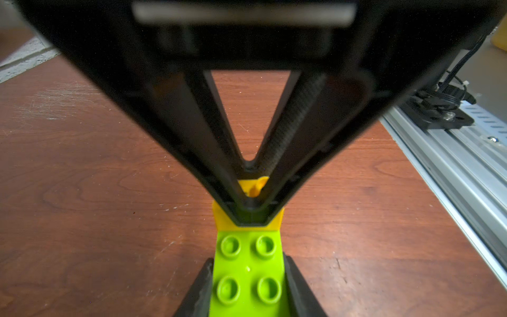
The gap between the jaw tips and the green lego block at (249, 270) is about 1.4 centimeters.
